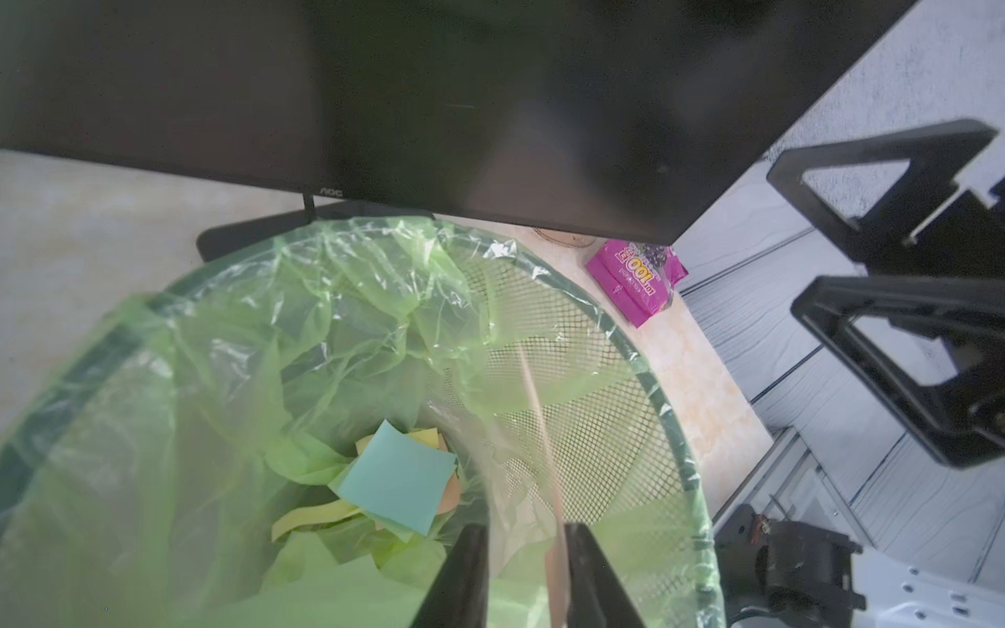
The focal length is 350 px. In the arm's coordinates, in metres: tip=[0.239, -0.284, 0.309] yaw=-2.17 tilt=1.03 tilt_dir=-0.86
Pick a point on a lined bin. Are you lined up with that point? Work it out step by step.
Lined bin: pixel (644, 369)
Going straight down, the gripper lands at: (401, 533)
Offset right in the picture ≈ 0.087 m
Offset up in the picture ≈ 0.067 m
Picture right, in the arm's axes = (cos(yaw), sin(yaw)) = (cos(-2.17), sin(-2.17)) = (-0.564, -0.826)
Picture up, in the arm's axes = (-sin(yaw), cos(yaw)) = (0.826, -0.564)
Move = offset right × picture right + offset up × picture up = 0.087 × (-0.564, -0.826) + 0.067 × (0.826, -0.564) = (0.006, -0.110) m
Target = tip + move = (0.239, -0.284) + (0.006, -0.110) = (0.245, -0.394) m
Distance to move = √(0.006² + (-0.110)²) = 0.110 m
Lined up (within 0.02 m)? 0.110 ≥ 0.02, so no
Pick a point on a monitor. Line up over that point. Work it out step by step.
Monitor: pixel (380, 108)
Going straight down, the gripper lands at: (401, 533)
Offset right in the picture ≈ -0.063 m
Offset up in the picture ≈ 0.191 m
Picture right, in the arm's axes = (cos(yaw), sin(yaw)) = (cos(-2.17), sin(-2.17)) = (-0.564, -0.826)
Picture up, in the arm's axes = (-sin(yaw), cos(yaw)) = (0.826, -0.564)
Move = offset right × picture right + offset up × picture up = -0.063 × (-0.564, -0.826) + 0.191 × (0.826, -0.564) = (0.193, -0.056) m
Target = tip + move = (0.239, -0.284) + (0.193, -0.056) = (0.432, -0.340) m
Distance to move = √(0.193² + (-0.056)²) = 0.201 m
Lined up before moving (within 0.02 m)? 0.201 ≥ 0.02, so no
